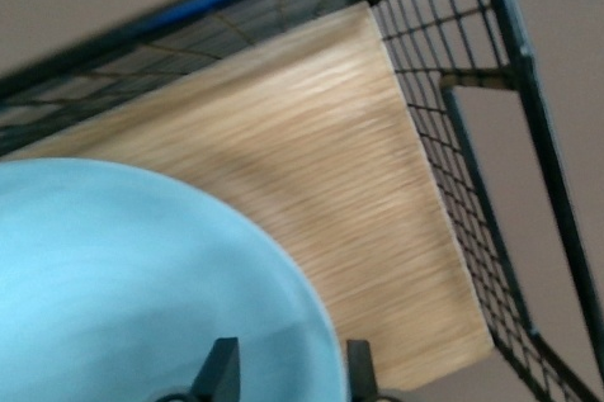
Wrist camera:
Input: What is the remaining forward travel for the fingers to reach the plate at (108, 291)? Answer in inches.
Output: 0.8 inches
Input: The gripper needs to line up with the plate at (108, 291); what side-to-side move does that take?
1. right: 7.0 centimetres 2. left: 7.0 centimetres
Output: 2
